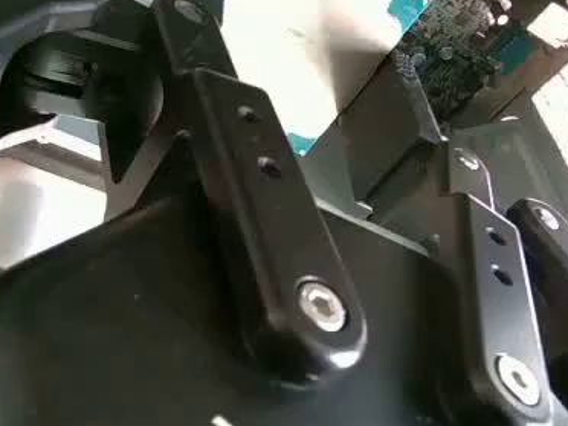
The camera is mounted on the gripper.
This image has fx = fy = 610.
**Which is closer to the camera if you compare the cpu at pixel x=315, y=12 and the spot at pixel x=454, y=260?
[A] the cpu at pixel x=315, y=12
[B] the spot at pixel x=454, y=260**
[B]

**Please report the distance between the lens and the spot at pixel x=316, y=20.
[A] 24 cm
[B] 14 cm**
[B]

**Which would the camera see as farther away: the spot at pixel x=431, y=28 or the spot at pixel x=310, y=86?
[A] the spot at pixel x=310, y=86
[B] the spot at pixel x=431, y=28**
[B]

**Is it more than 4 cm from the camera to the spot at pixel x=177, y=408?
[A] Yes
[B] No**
[A]

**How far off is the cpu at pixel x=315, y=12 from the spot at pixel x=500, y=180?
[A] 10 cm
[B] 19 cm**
[B]

